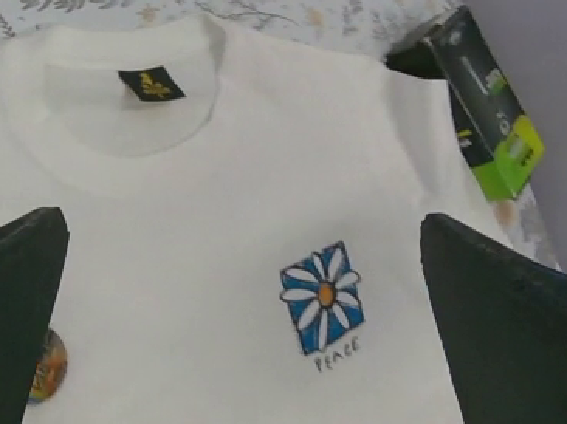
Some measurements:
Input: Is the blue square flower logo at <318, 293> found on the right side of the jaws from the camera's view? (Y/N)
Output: Y
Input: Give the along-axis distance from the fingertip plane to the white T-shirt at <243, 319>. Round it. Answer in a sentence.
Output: Depth-wise, along the approach, the white T-shirt at <243, 319> lies in front of the fingers by 10 centimeters.
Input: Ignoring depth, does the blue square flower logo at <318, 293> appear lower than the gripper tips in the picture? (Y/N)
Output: Y.
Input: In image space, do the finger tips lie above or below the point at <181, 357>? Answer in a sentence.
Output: The finger tips appear above the point at <181, 357> in the camera image.
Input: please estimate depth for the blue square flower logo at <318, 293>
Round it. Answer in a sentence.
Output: Judging by eye, the blue square flower logo at <318, 293> is 48 centimeters from the camera.
